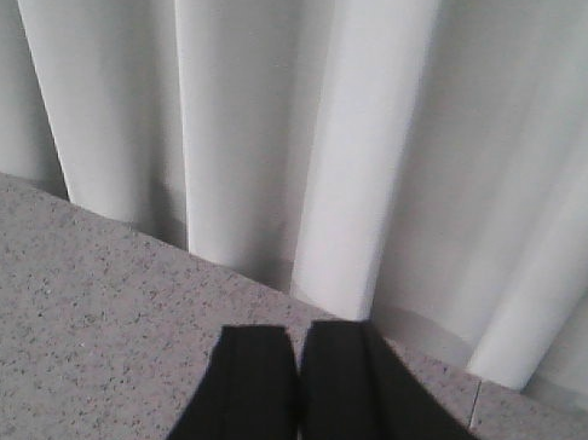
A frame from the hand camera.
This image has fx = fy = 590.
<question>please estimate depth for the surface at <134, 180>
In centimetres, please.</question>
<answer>The camera sees the surface at <134, 180> at a depth of 53.5 centimetres.</answer>
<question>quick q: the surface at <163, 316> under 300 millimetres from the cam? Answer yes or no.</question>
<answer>No.</answer>
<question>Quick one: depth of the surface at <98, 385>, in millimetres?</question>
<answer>The surface at <98, 385> is at a depth of 434 millimetres.</answer>
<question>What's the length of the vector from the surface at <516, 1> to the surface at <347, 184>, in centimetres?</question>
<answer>Going straight from the surface at <516, 1> to the surface at <347, 184> covers 14.8 centimetres.</answer>
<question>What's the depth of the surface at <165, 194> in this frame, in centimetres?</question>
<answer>Relative to the camera, the surface at <165, 194> sits at a depth of 56.7 centimetres.</answer>
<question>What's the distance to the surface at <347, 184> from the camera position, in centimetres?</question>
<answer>The z-distance from the camera to the surface at <347, 184> is 40.4 centimetres.</answer>
